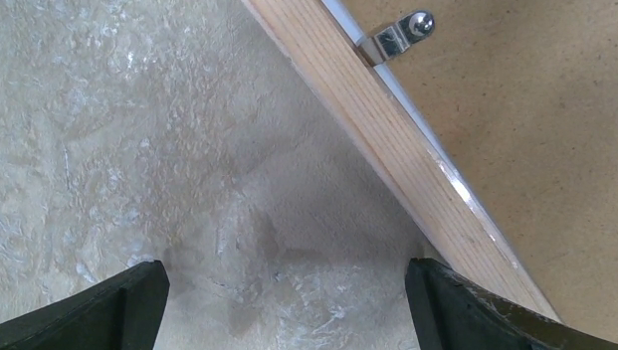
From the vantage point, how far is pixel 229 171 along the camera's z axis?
0.143m

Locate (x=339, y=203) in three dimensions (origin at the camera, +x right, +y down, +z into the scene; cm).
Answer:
(1.0, 1.0, 14.4)

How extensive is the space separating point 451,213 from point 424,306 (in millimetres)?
32

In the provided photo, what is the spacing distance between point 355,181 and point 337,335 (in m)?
0.062

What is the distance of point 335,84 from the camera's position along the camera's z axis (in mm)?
122

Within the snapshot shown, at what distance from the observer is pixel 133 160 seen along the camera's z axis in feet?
0.469

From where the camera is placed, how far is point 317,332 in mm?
160

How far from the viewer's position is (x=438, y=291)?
12.4 cm

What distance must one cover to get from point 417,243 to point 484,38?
68 millimetres

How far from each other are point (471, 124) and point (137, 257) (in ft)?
0.404

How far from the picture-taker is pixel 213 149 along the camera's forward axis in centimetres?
14.1

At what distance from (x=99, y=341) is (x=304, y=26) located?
0.314 ft

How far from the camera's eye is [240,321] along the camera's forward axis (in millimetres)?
160

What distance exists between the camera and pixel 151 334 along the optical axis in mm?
132

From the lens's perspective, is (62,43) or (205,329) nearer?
(62,43)

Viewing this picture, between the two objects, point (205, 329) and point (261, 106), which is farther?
point (205, 329)

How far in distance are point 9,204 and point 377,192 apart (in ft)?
0.423

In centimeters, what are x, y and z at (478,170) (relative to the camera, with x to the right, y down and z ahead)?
(5.5, -0.1, 13.9)

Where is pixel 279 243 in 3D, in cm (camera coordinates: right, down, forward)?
(-1.1, 2.4, 14.9)

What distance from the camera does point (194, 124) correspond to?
13.9cm

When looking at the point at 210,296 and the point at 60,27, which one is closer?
the point at 60,27
